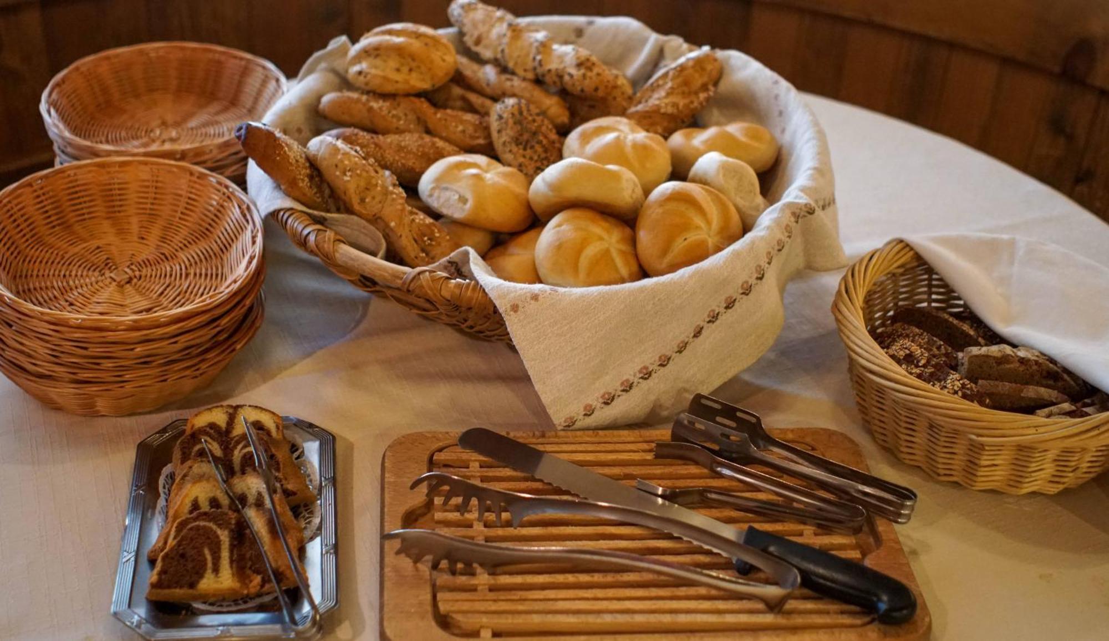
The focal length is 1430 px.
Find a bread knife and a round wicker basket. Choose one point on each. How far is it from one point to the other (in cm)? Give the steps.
Bread knife: at (781, 547), depth ≈ 92.9 cm
Round wicker basket: at (161, 104), depth ≈ 150.2 cm
Offset in the image plane ≈ 67.5 cm
Depth offset = 150.2 - 92.9 = 57.3 cm
Total distance = sqrt(offset in the image plane^2 + depth offset^2) = sqrt(67.5^2 + 57.3^2) = 88.5 cm
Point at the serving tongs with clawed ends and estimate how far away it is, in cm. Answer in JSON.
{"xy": [554, 555], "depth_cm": 92.0}
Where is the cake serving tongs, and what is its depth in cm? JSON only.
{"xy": [790, 460], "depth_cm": 102.3}
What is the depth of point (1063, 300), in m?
1.093
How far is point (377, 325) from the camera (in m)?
1.188
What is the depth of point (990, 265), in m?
1.133
